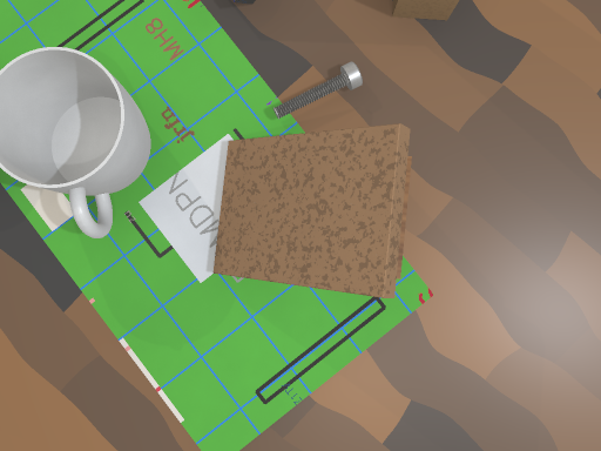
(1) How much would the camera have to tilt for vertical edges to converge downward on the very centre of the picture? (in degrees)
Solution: 4°
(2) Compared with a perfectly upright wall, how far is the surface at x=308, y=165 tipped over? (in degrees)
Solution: 50°
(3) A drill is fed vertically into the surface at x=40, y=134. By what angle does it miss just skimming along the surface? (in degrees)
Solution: 8°
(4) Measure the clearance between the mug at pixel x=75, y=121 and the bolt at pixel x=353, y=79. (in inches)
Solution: 3.7 inches
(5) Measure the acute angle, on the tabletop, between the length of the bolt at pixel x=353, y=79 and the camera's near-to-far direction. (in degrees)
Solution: 62°
